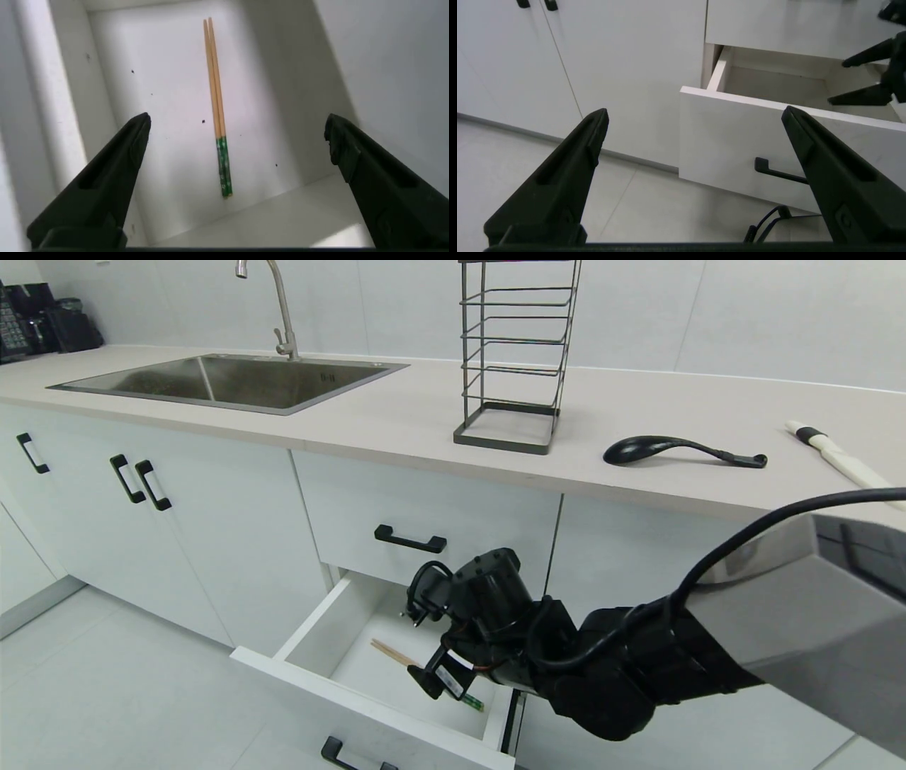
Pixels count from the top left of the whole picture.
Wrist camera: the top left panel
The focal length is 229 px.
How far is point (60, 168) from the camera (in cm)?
12.5
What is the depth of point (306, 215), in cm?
21.6
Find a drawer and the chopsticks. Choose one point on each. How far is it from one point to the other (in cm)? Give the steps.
Drawer: at (42, 105), depth ≈ 12.5 cm
Chopsticks: at (219, 112), depth ≈ 30.1 cm
Difference across the image ≈ 9.5 cm
Depth difference = 30.1 - 12.5 = 17.6 cm
Distance = √(difference across the image² + depth difference²) = √(9.5² + 17.6²) = 20.0 cm
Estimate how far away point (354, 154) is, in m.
0.10
